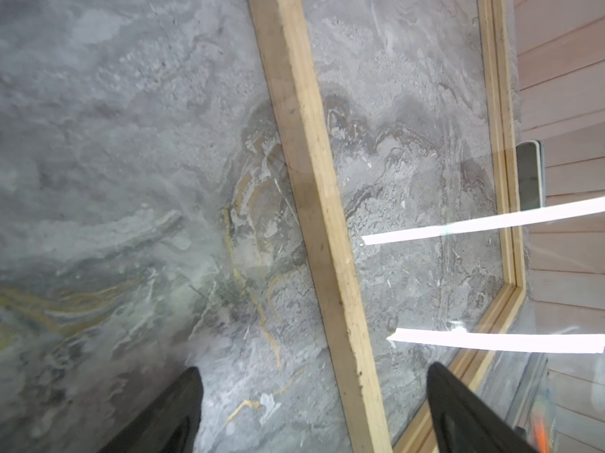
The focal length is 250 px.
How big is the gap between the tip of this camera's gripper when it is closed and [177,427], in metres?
0.044

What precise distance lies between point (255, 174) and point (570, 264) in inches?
24.31

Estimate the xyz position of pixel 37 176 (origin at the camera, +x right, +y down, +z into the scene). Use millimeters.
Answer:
(-79, -14, 81)

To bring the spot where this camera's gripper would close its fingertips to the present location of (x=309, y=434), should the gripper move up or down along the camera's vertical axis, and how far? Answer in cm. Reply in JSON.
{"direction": "down", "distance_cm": 5.4}

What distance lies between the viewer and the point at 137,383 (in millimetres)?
93

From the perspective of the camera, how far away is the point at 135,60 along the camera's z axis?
0.096m

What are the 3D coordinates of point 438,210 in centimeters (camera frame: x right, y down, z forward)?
(12.5, -1.4, 22.9)

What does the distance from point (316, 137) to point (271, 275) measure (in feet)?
0.214

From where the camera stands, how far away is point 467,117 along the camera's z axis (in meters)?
0.273

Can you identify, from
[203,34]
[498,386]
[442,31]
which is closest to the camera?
[203,34]

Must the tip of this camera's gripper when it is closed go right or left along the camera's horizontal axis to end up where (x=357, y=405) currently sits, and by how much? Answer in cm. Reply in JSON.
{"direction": "right", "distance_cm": 2.7}

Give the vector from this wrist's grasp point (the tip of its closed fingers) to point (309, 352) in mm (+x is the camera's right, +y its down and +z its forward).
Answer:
(0, 12, 46)

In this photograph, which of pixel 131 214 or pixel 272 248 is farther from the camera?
pixel 272 248

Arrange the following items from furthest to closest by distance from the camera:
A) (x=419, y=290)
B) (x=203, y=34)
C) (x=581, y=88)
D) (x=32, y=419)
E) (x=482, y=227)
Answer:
(x=581, y=88) > (x=482, y=227) > (x=419, y=290) > (x=203, y=34) > (x=32, y=419)

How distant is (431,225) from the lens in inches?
8.71

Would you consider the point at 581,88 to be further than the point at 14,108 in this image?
Yes

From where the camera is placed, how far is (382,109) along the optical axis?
0.182 metres

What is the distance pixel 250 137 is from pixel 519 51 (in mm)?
575

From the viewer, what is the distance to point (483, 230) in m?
0.296

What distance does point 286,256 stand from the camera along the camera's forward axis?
0.432 ft

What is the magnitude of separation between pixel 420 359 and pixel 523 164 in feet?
1.112

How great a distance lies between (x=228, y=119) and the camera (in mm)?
115

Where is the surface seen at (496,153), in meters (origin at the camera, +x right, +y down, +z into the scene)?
(0.255, -0.089, 0.323)

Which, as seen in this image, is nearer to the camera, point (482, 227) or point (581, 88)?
point (482, 227)

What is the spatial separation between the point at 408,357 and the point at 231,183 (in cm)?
18.3

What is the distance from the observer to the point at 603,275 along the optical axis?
0.413 m
